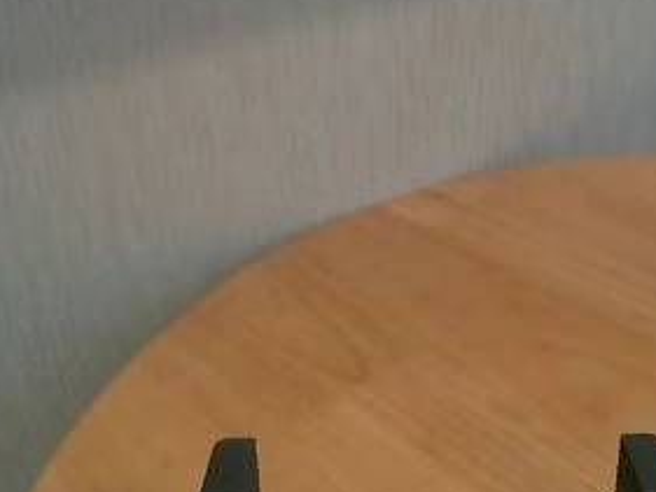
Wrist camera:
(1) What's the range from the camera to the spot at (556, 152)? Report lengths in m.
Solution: The spot at (556, 152) sits about 0.59 m away.
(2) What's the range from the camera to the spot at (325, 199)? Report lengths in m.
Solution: The spot at (325, 199) sits about 0.53 m away.
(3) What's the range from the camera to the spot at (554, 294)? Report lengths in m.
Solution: The spot at (554, 294) sits about 0.46 m away.
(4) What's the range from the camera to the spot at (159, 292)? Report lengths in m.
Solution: The spot at (159, 292) sits about 0.50 m away.
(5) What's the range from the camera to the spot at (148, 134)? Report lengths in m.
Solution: The spot at (148, 134) sits about 0.46 m away.
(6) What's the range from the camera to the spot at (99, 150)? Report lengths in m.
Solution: The spot at (99, 150) sits about 0.45 m away.
